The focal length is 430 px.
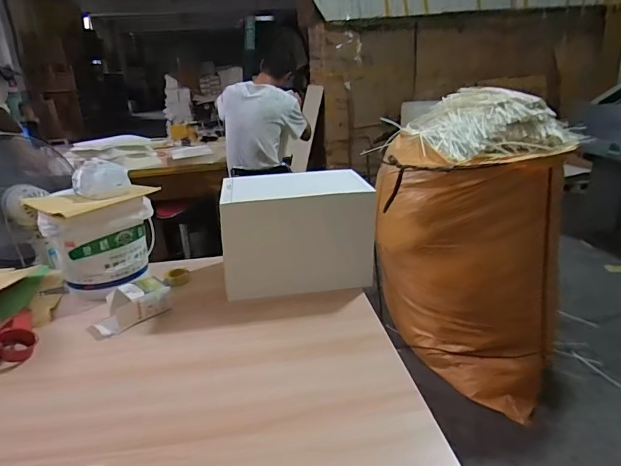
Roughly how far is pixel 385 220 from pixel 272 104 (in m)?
0.889

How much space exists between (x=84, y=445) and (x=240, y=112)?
187.9cm

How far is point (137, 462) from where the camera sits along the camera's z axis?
65.1 centimetres

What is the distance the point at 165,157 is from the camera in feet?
9.025

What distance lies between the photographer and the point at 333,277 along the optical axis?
1.085 m

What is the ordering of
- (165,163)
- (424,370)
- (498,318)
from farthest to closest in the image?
(165,163) > (424,370) > (498,318)

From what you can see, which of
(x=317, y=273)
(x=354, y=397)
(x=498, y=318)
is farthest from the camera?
(x=498, y=318)

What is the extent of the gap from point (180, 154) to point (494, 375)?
2168mm

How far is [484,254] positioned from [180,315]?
1.064 m

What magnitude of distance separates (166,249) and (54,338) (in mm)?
1765

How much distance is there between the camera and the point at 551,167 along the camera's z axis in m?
1.496

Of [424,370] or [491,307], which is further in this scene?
[424,370]

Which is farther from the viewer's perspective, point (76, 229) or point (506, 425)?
point (506, 425)

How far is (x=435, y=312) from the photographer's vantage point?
185.3 cm

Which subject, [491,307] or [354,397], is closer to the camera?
[354,397]

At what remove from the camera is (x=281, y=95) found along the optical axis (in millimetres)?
2288

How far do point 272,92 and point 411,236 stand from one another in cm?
108.6

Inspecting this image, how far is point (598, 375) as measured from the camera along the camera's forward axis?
2.120m

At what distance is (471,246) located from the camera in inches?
61.11

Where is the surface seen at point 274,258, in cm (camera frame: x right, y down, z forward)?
(-8.8, 6.3, 106.1)

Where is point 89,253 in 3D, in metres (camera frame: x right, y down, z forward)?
(-0.536, 0.049, 1.035)

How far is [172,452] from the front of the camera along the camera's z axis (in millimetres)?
668

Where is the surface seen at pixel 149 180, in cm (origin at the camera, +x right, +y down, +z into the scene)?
(-92.5, -30.3, 245.7)
